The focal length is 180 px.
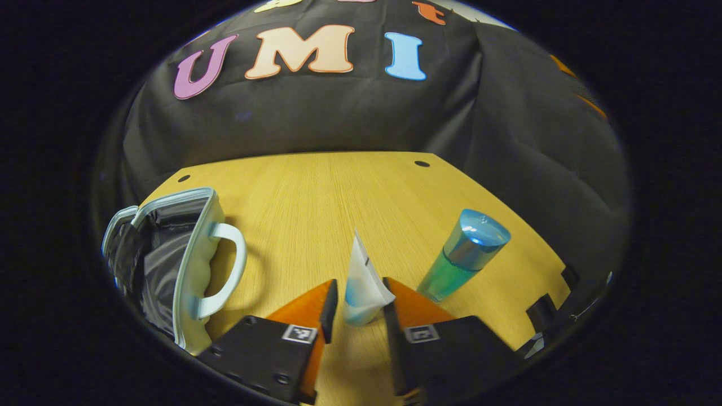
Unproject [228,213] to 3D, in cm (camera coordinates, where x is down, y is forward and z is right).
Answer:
(2.0, 30.1, -27.1)

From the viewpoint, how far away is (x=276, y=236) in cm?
26.4

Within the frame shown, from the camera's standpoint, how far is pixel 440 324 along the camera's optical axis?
0.06 m

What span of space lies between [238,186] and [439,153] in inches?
29.84

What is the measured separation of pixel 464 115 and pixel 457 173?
1.196 feet

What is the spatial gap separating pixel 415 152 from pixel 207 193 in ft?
2.34

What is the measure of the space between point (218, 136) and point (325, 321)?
0.73 m

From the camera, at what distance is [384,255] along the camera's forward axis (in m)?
0.25

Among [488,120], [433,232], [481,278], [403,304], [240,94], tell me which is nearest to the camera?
[403,304]

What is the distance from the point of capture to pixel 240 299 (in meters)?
0.16

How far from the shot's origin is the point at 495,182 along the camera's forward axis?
0.68m

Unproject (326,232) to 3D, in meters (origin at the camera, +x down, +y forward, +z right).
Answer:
(0.048, 0.282, -0.053)

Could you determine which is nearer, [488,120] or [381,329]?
[381,329]

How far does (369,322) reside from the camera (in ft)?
0.51

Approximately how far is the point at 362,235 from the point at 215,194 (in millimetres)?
257

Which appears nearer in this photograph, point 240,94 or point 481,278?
point 481,278

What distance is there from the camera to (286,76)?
392 millimetres

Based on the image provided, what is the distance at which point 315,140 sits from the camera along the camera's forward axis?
587 mm

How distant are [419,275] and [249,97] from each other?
70.7 centimetres

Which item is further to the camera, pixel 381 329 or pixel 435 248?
pixel 435 248

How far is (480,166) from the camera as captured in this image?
66.4 cm

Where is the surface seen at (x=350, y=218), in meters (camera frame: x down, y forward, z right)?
(0.026, 0.315, -0.017)

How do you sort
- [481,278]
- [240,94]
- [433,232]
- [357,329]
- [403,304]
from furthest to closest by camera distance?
[240,94], [433,232], [481,278], [357,329], [403,304]
